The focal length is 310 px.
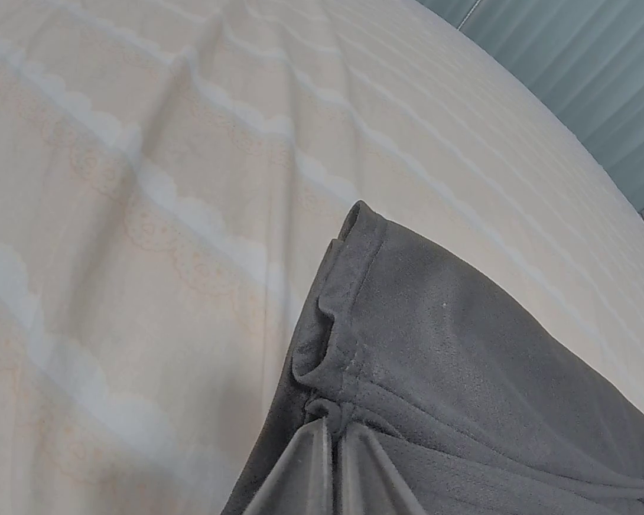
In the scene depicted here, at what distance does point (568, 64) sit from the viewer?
3.190 feet

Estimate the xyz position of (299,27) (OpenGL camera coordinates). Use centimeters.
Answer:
(-2.5, 24.6, -28.3)

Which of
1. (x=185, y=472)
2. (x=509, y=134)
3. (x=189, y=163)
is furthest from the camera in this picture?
(x=509, y=134)

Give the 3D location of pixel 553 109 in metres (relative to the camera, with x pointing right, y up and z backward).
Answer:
(1.075, 0.709, -1.133)

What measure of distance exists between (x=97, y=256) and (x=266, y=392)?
81mm

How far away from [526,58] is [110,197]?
1.625 meters

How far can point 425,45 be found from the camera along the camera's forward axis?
466 millimetres

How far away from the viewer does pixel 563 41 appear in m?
0.920

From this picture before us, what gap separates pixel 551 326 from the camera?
197mm

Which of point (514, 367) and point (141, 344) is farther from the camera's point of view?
point (514, 367)

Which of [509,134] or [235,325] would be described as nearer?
[235,325]

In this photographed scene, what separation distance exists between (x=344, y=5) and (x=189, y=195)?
489 millimetres

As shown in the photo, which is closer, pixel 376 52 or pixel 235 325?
pixel 235 325

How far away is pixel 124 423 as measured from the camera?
80mm

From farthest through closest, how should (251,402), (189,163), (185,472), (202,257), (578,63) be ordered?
(578,63), (189,163), (202,257), (251,402), (185,472)

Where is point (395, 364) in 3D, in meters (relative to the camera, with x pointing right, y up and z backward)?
(0.030, -0.044, -0.119)

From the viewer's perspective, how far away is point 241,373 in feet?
0.342

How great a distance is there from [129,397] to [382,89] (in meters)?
0.305

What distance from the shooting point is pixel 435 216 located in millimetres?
200

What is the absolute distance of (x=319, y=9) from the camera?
0.339 m

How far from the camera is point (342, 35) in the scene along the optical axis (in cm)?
31.6

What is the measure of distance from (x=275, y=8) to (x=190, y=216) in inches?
12.49

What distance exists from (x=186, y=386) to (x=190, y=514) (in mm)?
43
